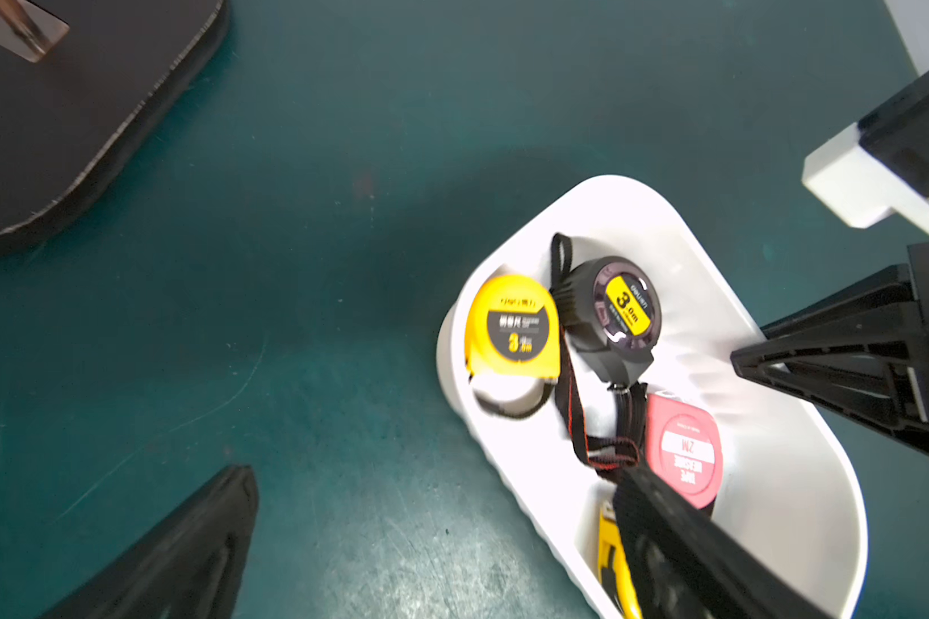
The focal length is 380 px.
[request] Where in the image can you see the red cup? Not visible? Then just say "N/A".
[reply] N/A
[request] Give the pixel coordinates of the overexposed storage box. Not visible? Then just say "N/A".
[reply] (x=630, y=186)
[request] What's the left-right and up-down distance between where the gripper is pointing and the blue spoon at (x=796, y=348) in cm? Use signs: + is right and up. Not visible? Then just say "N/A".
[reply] N/A
